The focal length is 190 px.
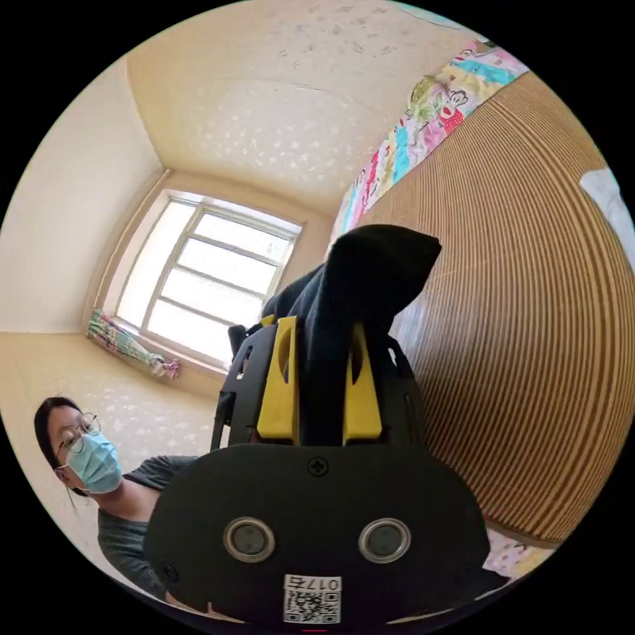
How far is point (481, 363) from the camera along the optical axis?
17.9cm

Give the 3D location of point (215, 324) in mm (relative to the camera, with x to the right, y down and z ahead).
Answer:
(-1112, 5, 1863)

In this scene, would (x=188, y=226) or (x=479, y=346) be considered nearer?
(x=479, y=346)

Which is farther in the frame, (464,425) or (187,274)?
(187,274)

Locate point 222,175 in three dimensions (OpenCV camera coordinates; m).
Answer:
(-1.138, -1.780, 1.634)

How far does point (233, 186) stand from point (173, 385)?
2.355m

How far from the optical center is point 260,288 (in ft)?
6.598

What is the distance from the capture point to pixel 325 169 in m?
1.338

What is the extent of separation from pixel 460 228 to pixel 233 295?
81.66 inches

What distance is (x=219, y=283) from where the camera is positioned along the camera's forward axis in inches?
74.70

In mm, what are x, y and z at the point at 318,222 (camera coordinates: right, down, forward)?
(15, -1161, 1949)

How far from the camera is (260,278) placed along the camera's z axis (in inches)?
79.45

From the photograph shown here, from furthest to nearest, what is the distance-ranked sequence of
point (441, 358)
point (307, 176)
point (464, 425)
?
point (307, 176) > point (441, 358) > point (464, 425)

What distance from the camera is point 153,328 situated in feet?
5.554

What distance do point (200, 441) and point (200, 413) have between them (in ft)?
1.276

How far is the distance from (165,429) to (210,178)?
2665mm

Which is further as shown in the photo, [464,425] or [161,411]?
[161,411]

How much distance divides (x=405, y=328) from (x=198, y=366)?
1923 millimetres

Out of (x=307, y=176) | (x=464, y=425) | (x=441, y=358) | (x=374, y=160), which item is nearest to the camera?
(x=464, y=425)

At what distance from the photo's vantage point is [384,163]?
0.765 metres

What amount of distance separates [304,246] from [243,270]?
0.752 meters

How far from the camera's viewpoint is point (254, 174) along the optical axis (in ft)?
5.170

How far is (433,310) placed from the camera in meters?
0.292
